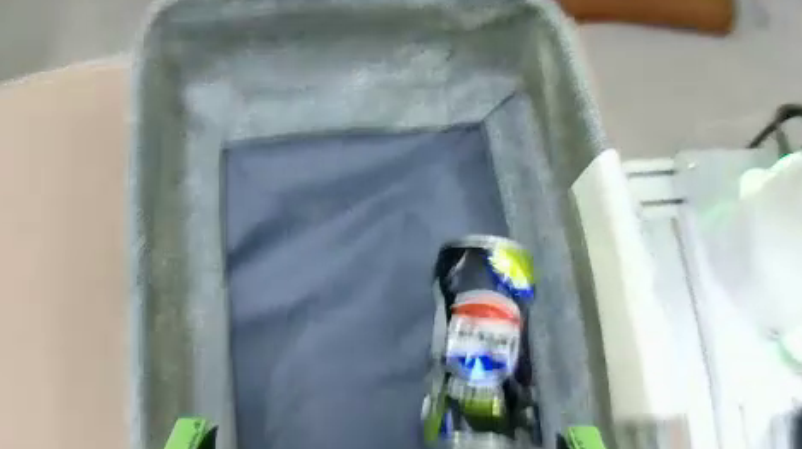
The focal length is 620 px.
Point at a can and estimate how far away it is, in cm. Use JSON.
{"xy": [481, 408], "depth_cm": 28.3}
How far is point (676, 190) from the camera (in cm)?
49.5
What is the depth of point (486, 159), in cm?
36.3
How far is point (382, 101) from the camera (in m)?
0.357
